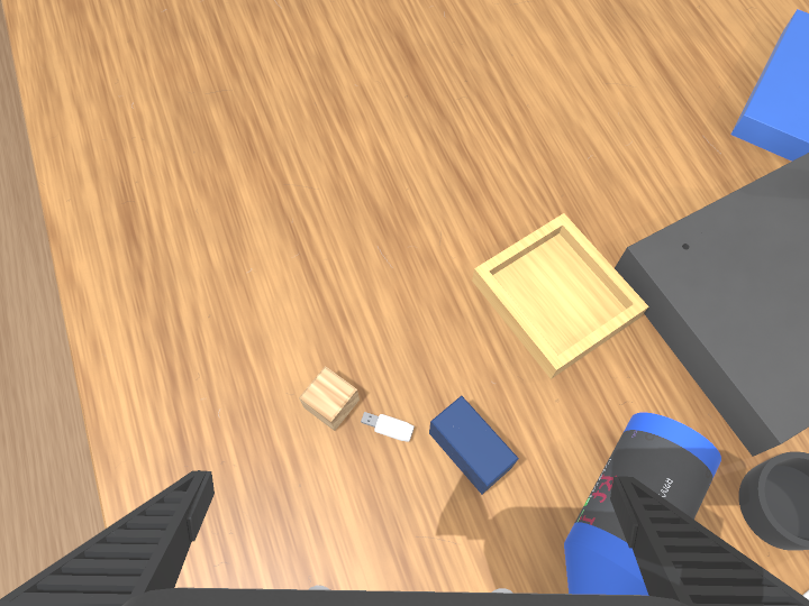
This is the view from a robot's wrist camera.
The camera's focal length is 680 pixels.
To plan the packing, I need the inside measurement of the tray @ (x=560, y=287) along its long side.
88mm
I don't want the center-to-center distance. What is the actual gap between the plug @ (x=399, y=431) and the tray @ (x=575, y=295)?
111mm
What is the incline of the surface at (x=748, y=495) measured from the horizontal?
88°
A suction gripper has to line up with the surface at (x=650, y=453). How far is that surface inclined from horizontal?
29°
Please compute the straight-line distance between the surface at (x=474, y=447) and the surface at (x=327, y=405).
110mm
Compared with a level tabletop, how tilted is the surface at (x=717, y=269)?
0°
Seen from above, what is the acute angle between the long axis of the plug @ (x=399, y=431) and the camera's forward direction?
71°
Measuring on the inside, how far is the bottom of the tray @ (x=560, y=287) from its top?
14mm
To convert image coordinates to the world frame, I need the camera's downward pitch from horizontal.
66°
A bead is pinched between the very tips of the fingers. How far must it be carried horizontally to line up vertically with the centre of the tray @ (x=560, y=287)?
238mm
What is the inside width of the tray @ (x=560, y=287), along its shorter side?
77mm
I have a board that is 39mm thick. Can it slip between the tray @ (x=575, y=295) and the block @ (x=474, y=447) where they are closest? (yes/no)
yes
